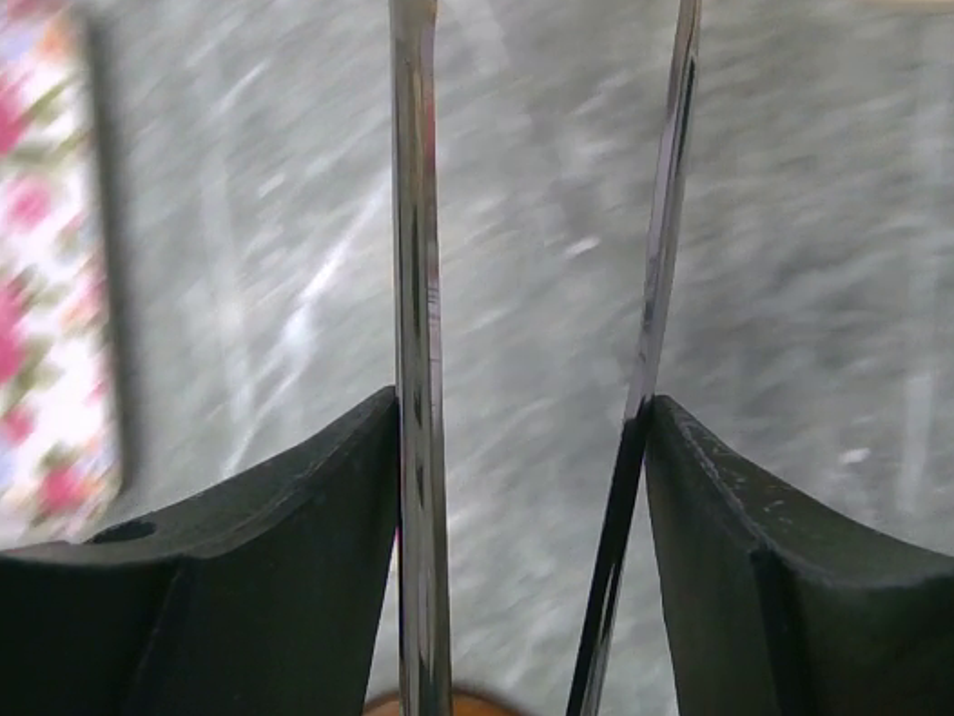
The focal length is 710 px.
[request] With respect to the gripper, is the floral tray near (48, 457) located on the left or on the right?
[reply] left
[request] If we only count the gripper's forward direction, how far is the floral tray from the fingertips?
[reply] 2.2 inches
